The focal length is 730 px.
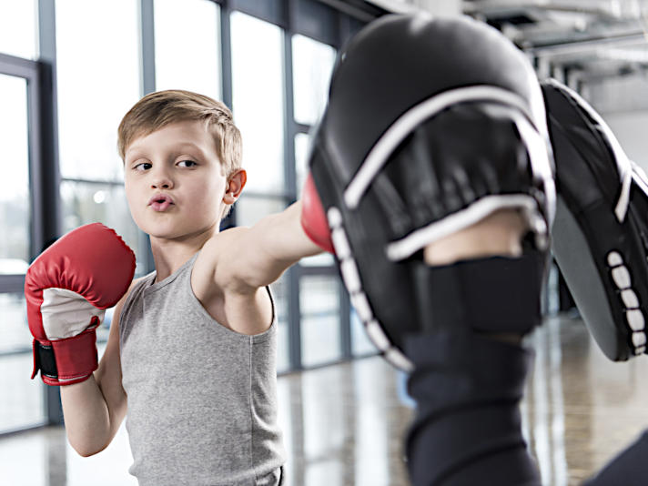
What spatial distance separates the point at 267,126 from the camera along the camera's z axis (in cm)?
650

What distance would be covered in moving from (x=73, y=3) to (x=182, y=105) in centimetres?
419

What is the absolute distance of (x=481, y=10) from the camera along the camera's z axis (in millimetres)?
8653

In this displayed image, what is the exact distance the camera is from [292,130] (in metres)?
6.62

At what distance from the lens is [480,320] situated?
44 centimetres

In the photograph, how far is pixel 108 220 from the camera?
16.6ft

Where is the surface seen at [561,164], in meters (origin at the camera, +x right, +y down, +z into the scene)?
(0.24, -0.08, 0.73)

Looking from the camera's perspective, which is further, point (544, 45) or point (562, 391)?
point (544, 45)

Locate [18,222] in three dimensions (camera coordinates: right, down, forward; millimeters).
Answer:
(-1861, -125, 4482)

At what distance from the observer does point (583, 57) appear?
11269 millimetres

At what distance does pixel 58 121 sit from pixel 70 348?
149 inches

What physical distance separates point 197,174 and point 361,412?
11.8 ft

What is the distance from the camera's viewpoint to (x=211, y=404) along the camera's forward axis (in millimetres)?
1044

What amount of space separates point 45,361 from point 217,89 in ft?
16.4

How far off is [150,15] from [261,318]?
183 inches

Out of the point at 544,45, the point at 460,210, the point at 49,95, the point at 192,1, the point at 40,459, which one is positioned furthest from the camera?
the point at 544,45

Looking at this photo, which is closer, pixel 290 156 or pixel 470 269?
pixel 470 269

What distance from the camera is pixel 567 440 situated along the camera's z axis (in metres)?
3.64

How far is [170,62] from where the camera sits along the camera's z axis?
5.55m

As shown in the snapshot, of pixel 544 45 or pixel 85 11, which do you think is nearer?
pixel 85 11

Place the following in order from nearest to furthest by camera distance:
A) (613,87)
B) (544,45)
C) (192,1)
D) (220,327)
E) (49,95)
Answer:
(220,327), (49,95), (192,1), (544,45), (613,87)

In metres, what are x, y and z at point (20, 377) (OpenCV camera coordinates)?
(-2.18, 0.96, 5.28)

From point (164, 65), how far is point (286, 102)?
1.42m
